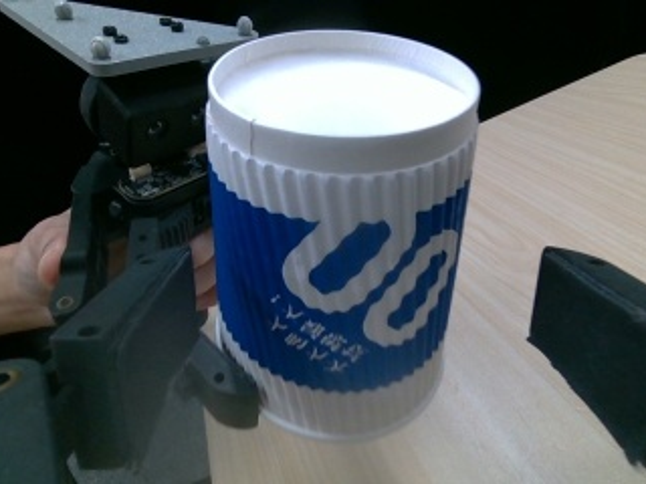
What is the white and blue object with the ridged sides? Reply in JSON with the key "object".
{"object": "paper cup"}

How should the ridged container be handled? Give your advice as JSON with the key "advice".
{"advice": "Grip it gently around the sides so it doesn't get crushed."}

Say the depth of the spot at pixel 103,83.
15.4 cm

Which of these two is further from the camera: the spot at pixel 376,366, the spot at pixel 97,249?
the spot at pixel 97,249

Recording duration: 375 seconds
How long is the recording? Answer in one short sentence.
The recording is 375 seconds long.

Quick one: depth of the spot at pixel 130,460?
6.7 cm

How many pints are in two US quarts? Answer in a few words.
Four pints

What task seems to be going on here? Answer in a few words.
Gripping or handling an object

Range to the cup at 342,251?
8.7 cm

